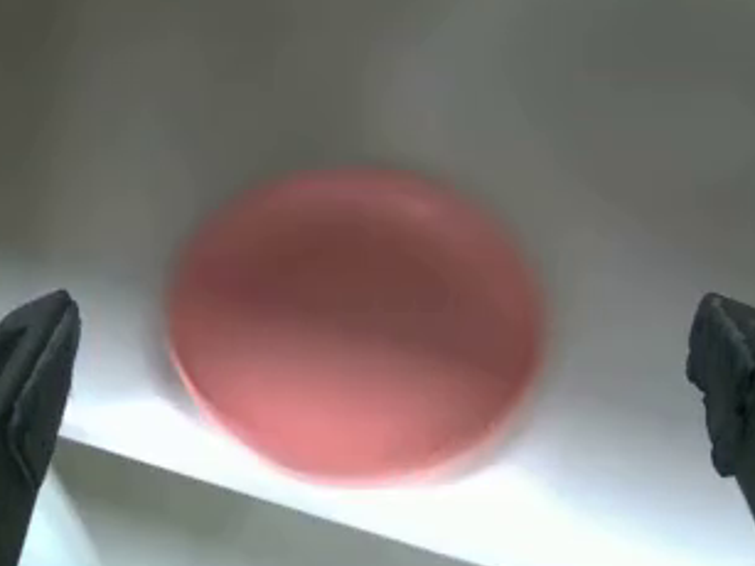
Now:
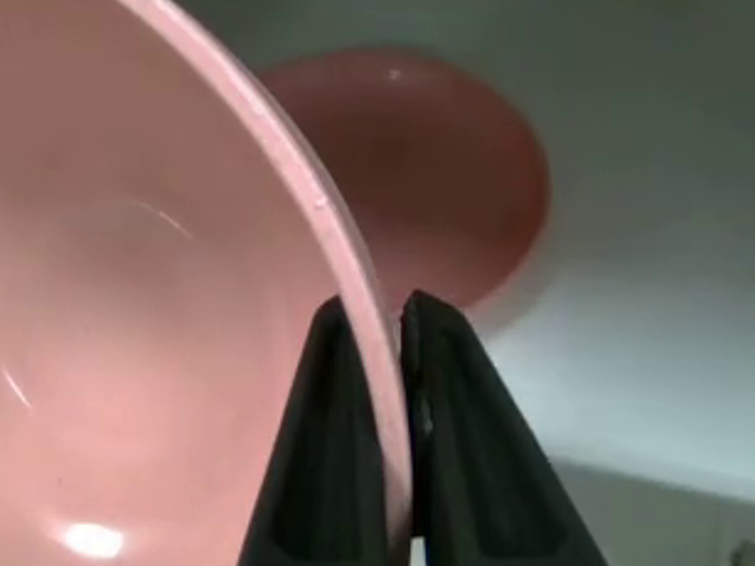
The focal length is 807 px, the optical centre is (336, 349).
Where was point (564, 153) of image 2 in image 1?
[557, 295]
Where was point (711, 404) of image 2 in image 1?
[681, 539]
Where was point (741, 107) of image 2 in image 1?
[716, 266]
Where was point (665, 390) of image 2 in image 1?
[639, 522]
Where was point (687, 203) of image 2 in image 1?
[665, 350]
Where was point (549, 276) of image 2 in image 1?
[539, 408]
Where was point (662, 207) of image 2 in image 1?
[643, 352]
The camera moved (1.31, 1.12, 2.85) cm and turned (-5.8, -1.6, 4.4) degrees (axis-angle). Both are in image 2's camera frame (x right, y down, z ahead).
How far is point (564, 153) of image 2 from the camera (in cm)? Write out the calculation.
In image 1: (557, 295)
Lens distortion: small
Without the rotation = (557, 295) rotated by (5.8, 1.6, -4.4) degrees = (576, 193)
Disparity in y = 193 - 153 = 40 px
Pixels from centre = 193 - 349 = -156 px
Depth = (focal length * move down - pixels from centre * move ahead) / disparity = (807 * 1.12 - (-156) * 2.85) / 40 = (903.84 - (-444.6)) / 40 = 1348.44 / 40 = 33.7 cm
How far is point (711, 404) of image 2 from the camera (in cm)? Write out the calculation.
In image 1: (681, 539)
Lens distortion: small
Without the rotation = (681, 539) rotated by (5.8, 1.6, -4.4) degrees = (712, 429)
Disparity in y = 429 - 404 = 25 px
Pixels from centre = 429 - 349 = 80 px
Depth = (focal length * move down - pixels from centre * move ahead) / disparity = (807 * 1.12 - 80 * 2.85) / 25 = (903.84 - 228) / 25 = 675.84 / 25 = 27.0 cm
